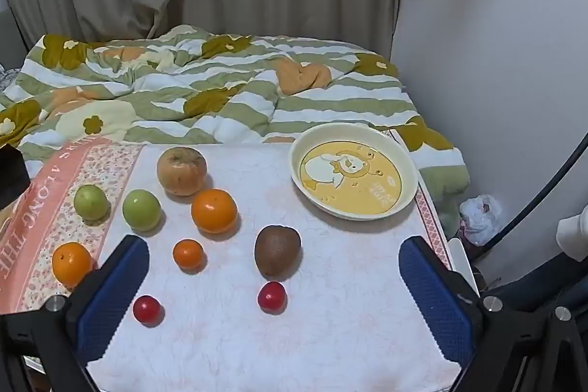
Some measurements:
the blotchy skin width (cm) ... 7
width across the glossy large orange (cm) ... 6
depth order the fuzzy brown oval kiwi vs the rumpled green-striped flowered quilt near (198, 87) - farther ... rumpled green-striped flowered quilt
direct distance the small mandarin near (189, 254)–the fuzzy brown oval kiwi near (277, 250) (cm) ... 10
